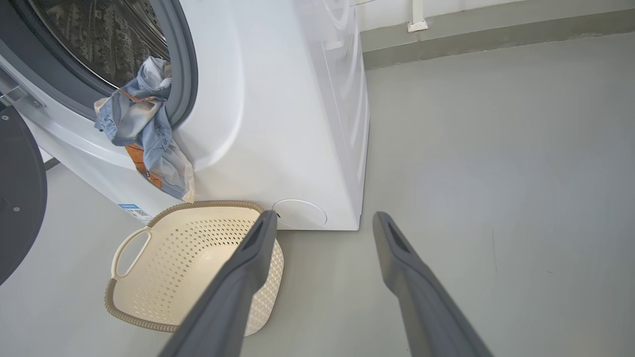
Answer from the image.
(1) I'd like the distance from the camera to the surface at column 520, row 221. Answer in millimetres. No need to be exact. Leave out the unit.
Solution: 414
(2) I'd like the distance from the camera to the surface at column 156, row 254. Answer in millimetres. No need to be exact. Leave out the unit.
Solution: 503
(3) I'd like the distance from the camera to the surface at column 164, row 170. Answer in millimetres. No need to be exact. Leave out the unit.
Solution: 383
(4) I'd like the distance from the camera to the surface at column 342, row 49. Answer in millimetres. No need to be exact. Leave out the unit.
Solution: 363
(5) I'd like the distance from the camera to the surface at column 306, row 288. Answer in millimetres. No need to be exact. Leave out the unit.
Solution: 451
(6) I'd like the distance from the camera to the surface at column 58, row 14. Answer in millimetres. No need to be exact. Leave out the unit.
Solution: 377
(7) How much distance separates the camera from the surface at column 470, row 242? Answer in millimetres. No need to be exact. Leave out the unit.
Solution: 417
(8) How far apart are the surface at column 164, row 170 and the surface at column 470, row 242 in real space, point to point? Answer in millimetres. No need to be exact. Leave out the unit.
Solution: 524
